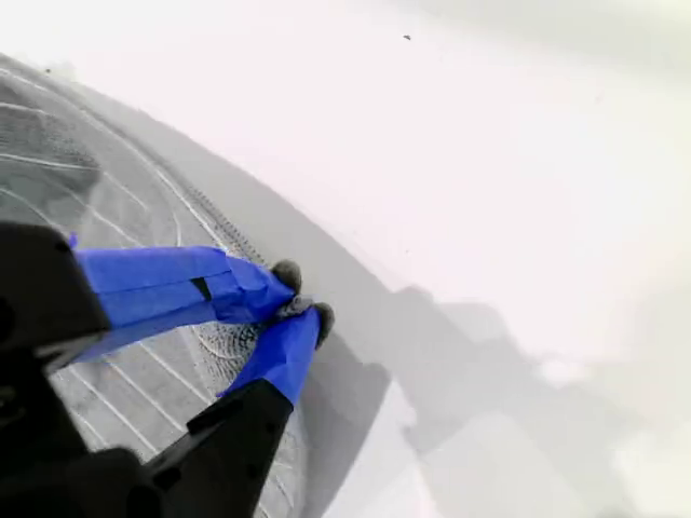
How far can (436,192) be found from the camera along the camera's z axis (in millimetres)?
178

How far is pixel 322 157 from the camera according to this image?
7.52 inches

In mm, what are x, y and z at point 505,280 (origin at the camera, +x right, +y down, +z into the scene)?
(55, 8, 172)

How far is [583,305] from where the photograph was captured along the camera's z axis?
0.541 ft

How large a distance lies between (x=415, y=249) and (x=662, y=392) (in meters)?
0.092

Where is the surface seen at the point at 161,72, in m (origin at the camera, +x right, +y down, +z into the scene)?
(-0.082, -0.080, 0.213)

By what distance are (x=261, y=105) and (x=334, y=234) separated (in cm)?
6.1

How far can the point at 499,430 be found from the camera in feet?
0.585

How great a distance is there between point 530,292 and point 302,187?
0.309 ft

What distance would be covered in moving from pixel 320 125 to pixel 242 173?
0.127 ft

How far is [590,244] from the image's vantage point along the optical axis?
16.3 cm

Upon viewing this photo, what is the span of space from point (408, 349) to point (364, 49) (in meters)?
0.114

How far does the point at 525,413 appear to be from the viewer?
17.4 cm

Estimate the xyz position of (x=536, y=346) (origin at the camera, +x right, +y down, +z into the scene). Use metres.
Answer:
(0.065, 0.031, 0.171)

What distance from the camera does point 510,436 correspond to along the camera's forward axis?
0.177m

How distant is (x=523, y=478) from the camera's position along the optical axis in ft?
0.574

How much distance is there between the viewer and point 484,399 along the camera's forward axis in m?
0.179

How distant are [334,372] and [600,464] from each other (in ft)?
0.324
